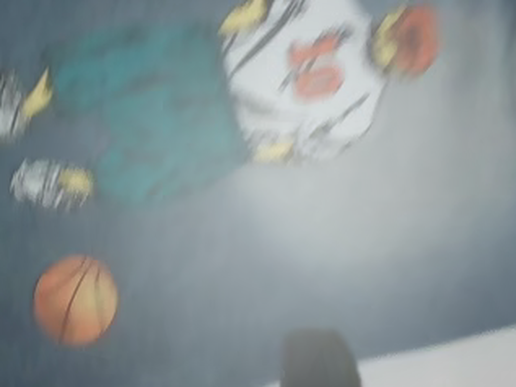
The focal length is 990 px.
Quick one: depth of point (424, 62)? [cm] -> 36 cm
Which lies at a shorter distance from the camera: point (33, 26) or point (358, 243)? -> point (33, 26)
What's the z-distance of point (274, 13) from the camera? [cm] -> 33 cm
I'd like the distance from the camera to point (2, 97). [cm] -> 30 cm
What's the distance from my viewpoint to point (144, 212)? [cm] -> 33 cm
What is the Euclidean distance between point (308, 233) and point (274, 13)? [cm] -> 8 cm
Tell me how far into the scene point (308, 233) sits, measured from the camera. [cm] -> 35 cm
